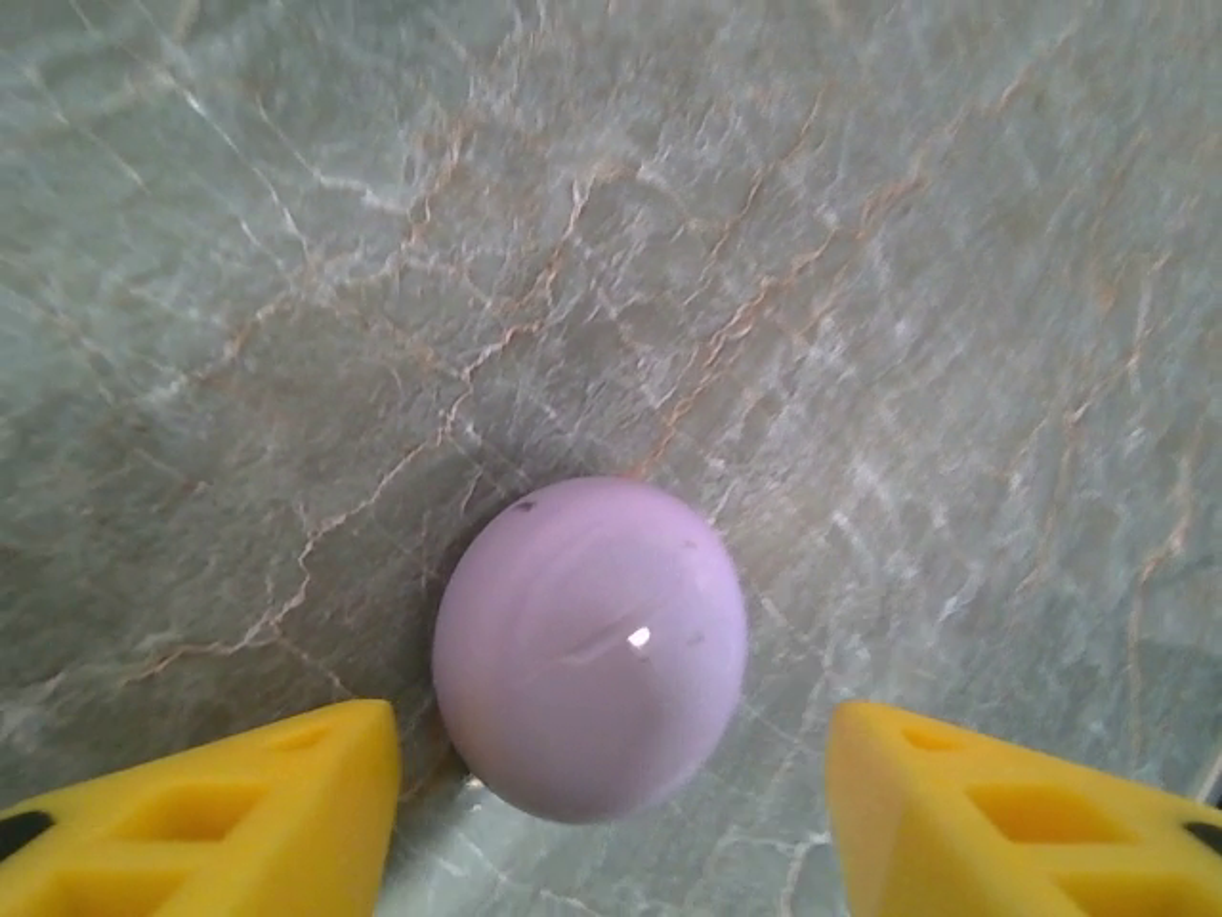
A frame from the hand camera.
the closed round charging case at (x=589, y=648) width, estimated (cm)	4.5
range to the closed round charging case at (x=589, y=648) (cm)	9.5
